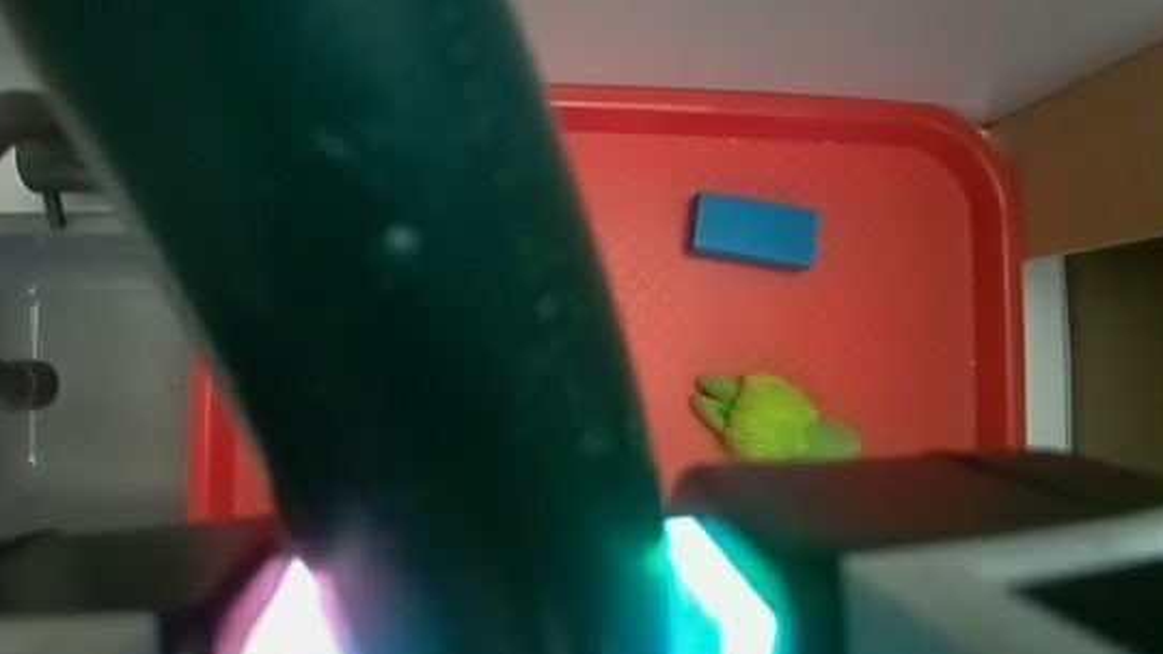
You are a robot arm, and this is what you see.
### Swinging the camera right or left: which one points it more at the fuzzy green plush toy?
right

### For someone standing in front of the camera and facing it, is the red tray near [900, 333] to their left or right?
left

